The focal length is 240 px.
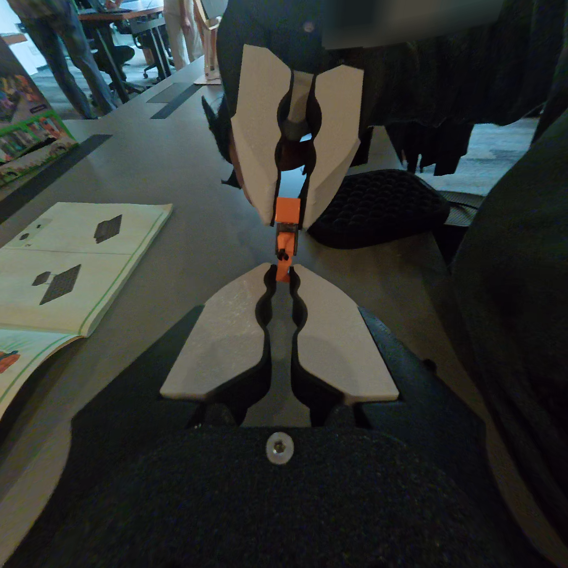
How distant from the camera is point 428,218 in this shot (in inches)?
11.00

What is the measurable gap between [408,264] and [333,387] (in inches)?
9.18

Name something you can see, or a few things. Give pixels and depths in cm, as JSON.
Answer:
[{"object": "open instruction booklet", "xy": [77, 264], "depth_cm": 26.7}, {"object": "grey table", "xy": [184, 172], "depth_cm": 39.8}, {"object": "black chair seat", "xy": [378, 209], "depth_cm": 29.0}]

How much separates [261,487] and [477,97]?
357mm

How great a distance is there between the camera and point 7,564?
0.038m

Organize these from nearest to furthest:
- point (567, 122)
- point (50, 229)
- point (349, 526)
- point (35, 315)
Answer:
point (349, 526), point (567, 122), point (35, 315), point (50, 229)

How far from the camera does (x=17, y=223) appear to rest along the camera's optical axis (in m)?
0.322

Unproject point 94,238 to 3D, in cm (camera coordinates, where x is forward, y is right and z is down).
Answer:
(29.4, -23.4, -5.6)

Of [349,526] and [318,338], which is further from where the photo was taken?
[318,338]

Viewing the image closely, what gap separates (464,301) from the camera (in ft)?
0.655

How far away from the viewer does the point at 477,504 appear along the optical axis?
4.5 centimetres

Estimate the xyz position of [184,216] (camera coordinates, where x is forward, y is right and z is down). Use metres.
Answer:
(0.322, -0.134, -0.092)

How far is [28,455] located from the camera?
16.1cm

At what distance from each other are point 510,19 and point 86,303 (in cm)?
45.8

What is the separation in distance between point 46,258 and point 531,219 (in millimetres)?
455

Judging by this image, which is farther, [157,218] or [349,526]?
[157,218]

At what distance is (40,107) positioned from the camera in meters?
0.417

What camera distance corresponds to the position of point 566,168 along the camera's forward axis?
5.69 inches
